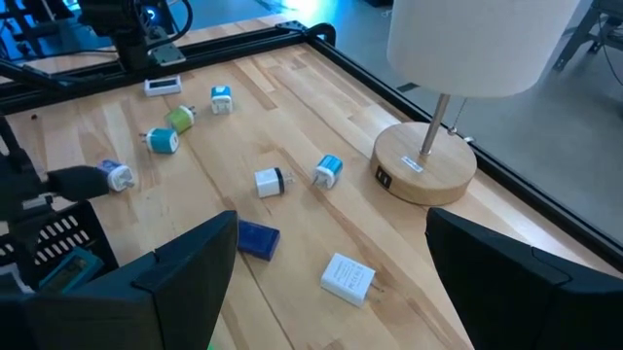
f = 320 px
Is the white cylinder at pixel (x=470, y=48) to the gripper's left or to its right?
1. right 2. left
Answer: 1.
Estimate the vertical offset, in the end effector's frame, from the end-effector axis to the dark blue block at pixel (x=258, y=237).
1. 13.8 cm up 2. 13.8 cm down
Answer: 2.
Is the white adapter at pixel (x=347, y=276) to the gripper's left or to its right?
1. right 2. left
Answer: 1.
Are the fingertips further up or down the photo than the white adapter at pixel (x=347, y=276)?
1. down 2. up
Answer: 2.
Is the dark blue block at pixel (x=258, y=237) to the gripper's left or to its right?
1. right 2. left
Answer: 2.
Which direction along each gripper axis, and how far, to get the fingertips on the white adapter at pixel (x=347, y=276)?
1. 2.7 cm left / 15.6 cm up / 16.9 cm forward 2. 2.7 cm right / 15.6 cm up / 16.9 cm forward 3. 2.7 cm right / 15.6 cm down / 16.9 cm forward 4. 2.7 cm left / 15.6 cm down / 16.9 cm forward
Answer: 3.
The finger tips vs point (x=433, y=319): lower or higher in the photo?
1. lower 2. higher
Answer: 2.
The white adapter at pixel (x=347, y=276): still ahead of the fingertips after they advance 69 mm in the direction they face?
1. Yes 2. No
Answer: 1.
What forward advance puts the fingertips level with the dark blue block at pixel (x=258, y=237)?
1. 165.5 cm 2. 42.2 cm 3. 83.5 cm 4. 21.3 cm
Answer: 4.
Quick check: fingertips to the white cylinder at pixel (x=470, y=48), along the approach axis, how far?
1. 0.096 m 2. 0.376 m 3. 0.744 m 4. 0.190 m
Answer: 4.
